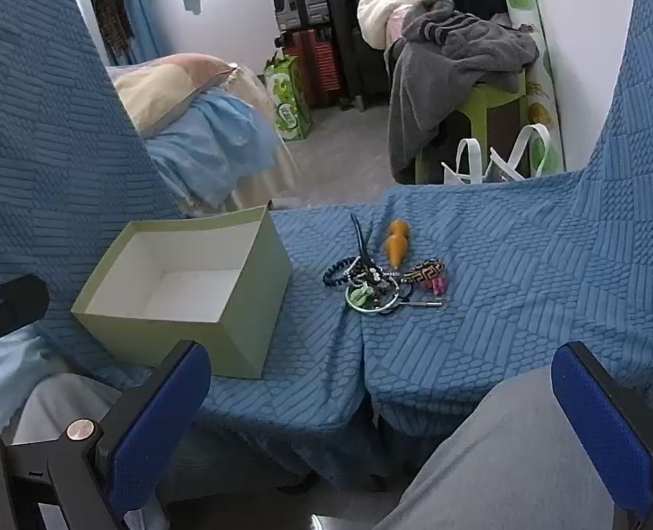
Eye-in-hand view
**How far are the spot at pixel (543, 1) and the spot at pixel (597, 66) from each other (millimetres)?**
Roughly 390 mm

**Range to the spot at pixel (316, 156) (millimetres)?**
Roughly 1617 mm

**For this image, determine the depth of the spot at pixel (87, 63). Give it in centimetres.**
Roughly 48.5 cm

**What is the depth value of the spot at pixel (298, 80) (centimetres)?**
Roughly 165.4 cm

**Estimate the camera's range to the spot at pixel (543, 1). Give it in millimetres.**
Roughly 824 mm

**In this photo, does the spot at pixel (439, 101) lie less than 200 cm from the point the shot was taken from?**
Yes

